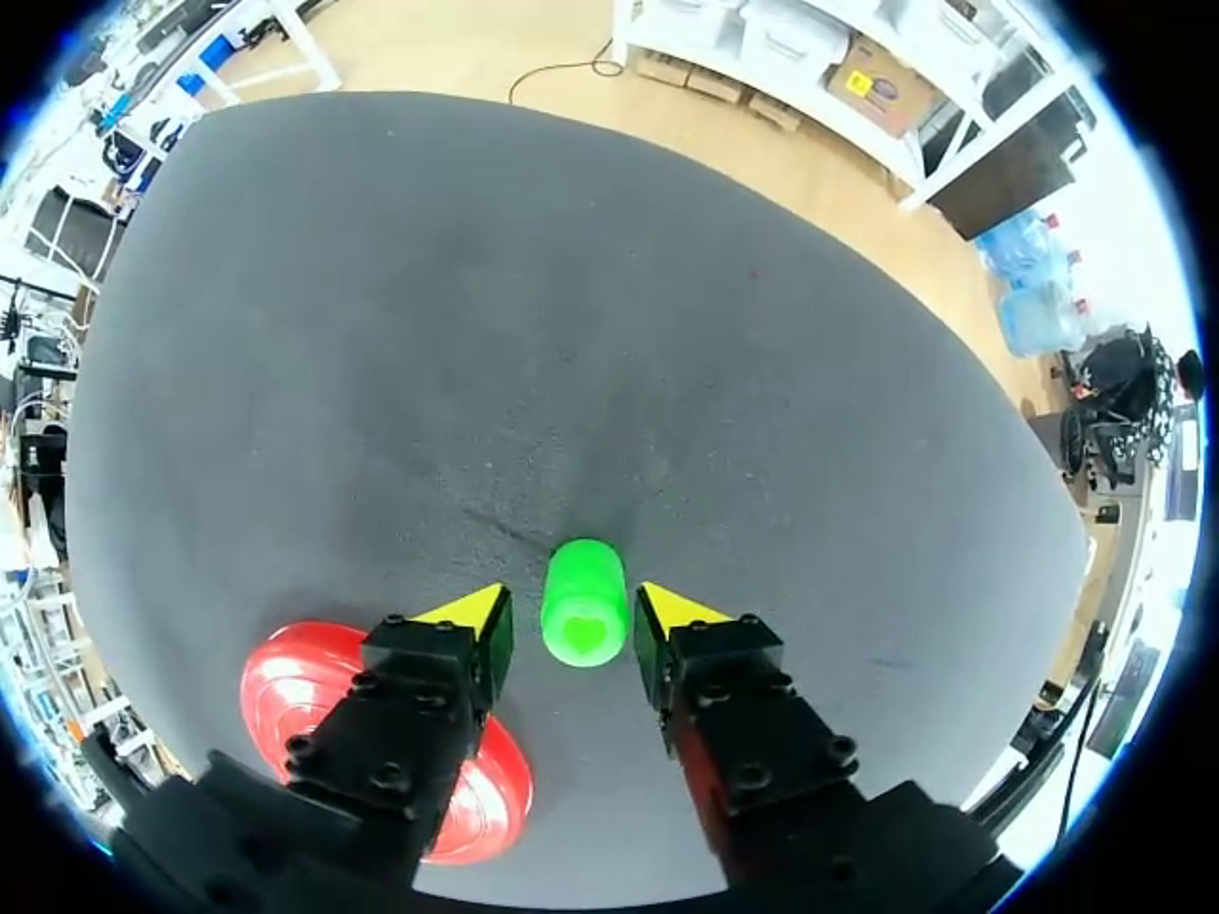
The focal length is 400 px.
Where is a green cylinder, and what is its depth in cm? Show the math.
Location: (585, 617)
Edges: (543, 602), (627, 602)
Apparent span = 627 - 543 = 84 px
True span ≈ 2.2 cm
Distance = focal length * true span / apparent span = 400 * 2.2 / 84 = 10.5 cm
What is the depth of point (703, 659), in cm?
7.1
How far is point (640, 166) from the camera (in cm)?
14.8
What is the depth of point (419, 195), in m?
0.15
